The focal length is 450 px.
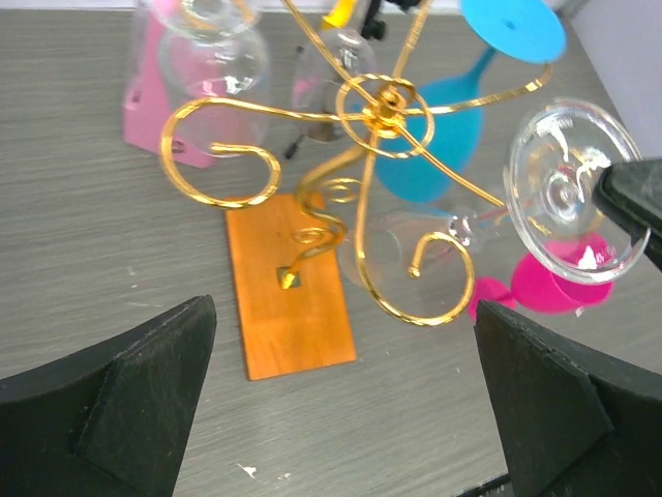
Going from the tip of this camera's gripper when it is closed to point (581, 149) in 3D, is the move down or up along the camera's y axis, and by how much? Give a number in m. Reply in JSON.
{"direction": "up", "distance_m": 0.057}

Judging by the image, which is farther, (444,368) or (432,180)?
(444,368)

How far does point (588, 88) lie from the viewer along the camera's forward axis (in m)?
0.816

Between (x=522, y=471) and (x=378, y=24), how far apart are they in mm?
501

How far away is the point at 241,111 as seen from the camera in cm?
28.5

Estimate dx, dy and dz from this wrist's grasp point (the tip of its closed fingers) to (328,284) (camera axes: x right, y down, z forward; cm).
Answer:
(-0.6, 2.3, 37.9)

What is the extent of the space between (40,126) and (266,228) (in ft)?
0.933

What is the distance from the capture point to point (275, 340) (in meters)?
0.490

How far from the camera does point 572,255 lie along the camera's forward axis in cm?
16.1

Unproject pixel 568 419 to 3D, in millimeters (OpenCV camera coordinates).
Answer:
(46, 33, 83)

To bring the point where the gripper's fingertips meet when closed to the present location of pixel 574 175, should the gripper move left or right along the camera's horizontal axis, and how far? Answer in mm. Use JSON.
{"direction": "right", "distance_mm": 89}

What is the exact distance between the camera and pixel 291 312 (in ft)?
1.655

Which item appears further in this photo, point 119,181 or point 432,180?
point 119,181

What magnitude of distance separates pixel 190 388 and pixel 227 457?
14.73 inches

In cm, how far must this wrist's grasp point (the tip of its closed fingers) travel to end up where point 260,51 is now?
18.2

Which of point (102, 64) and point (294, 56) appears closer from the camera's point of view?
point (102, 64)

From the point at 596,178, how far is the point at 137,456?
0.579 ft

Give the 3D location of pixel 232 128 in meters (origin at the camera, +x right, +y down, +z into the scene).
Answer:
(-0.065, -0.079, 0.299)

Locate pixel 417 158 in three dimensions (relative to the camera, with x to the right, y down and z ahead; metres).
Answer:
(0.074, -0.076, 0.377)

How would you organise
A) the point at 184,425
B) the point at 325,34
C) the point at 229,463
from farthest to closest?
1. the point at 229,463
2. the point at 325,34
3. the point at 184,425

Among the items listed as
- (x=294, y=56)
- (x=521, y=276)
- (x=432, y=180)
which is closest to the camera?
(x=432, y=180)

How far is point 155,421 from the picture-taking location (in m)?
0.106

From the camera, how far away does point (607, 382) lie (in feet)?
0.244

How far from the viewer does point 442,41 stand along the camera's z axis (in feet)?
2.480

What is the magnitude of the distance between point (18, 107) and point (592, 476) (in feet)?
2.113

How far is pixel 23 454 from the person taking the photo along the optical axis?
2.53 inches

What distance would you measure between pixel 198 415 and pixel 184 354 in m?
0.379
